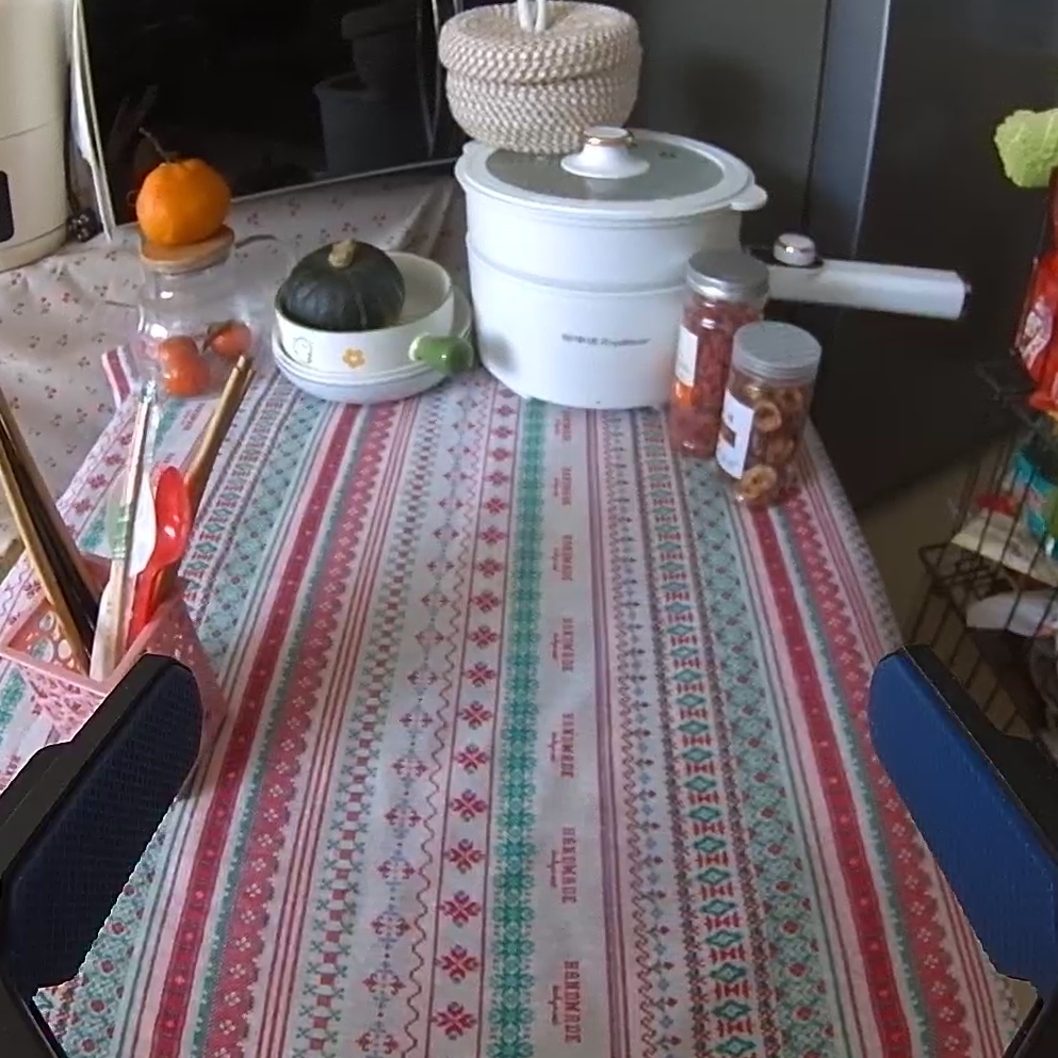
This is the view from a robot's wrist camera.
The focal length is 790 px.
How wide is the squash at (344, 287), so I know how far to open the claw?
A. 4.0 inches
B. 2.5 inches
A.
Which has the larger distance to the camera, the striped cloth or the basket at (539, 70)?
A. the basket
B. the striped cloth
A.
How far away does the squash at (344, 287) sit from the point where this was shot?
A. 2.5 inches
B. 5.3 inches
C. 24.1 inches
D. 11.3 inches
C.
